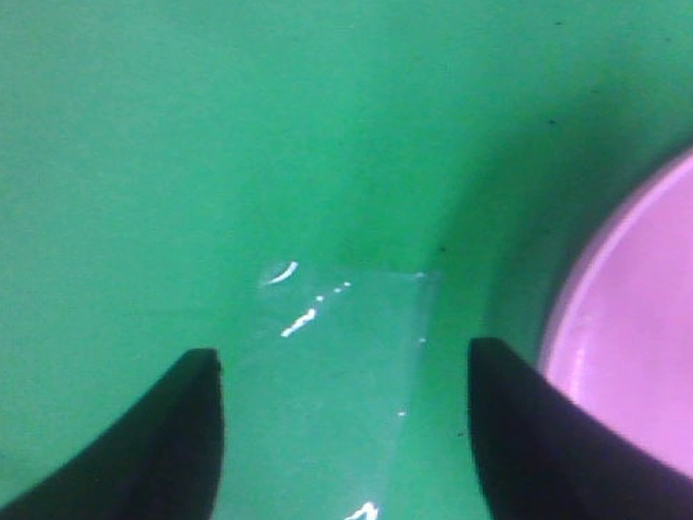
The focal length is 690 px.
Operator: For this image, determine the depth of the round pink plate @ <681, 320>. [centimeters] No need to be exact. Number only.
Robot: 22
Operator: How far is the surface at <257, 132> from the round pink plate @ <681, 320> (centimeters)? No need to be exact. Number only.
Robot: 14
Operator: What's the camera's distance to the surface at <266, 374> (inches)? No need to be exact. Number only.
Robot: 9
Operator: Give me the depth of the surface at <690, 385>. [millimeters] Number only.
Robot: 227
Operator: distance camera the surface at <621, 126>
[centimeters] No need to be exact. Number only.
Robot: 21
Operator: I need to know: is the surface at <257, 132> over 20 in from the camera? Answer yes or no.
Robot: No
